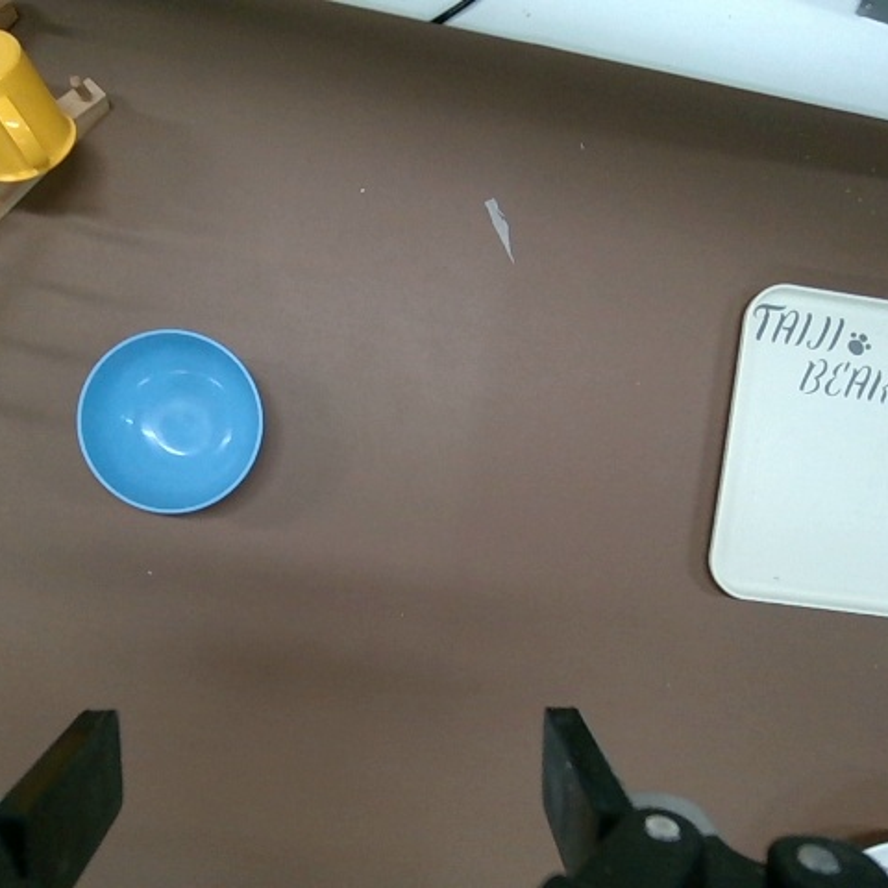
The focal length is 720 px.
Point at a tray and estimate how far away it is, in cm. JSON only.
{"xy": [840, 513], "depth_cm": 60.7}
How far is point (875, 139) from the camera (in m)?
0.603
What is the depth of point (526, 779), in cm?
60.0
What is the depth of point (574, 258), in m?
0.593
